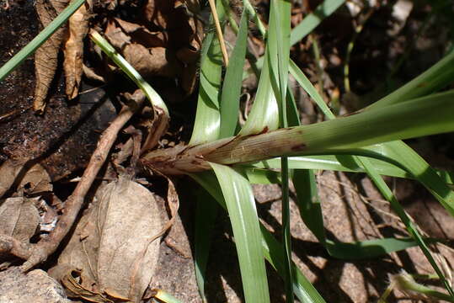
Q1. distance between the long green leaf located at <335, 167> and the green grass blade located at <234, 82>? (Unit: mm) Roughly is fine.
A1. 50

